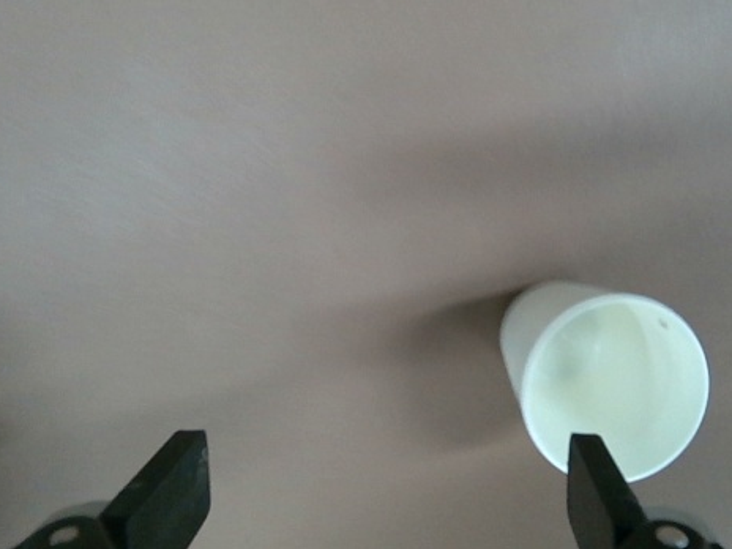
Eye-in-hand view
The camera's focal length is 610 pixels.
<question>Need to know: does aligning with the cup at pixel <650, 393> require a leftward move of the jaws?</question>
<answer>no</answer>
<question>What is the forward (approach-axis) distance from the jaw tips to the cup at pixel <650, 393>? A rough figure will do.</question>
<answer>10 cm</answer>
